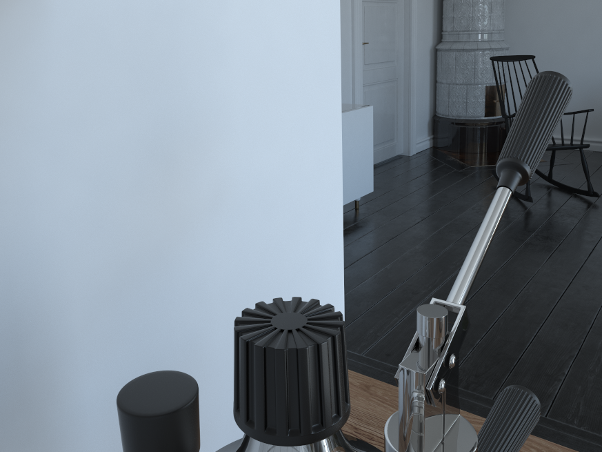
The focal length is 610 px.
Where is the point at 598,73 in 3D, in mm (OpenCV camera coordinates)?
(2861, -1459, 5705)

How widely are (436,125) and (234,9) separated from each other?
5943 millimetres

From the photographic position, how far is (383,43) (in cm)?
531

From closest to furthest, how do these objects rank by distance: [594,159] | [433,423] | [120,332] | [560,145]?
[433,423] → [120,332] → [560,145] → [594,159]

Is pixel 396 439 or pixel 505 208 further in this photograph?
pixel 505 208

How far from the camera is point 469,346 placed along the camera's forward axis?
253cm

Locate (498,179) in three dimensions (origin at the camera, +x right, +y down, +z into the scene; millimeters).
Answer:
(1569, -368, 4824)

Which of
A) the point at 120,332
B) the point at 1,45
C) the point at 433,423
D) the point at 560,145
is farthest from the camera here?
the point at 560,145

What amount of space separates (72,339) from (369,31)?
504 cm

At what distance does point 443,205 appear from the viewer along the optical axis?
4.36 meters

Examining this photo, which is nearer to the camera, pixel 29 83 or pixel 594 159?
pixel 29 83

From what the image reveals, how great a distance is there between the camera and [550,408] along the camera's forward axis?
213 cm

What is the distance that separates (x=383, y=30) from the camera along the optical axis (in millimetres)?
5278

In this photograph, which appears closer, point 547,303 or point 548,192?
point 547,303

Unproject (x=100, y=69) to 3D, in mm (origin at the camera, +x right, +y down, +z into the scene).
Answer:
(-136, -106, 403)

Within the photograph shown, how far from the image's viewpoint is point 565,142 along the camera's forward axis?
238 inches

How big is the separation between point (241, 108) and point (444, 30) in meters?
5.89

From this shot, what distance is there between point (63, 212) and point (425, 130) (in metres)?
6.04

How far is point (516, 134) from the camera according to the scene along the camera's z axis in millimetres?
335

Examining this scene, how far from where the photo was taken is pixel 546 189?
15.3 ft

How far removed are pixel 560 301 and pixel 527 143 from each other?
2.80 m

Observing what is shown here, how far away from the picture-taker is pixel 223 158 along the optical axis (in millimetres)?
517

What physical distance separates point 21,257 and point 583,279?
3150 mm
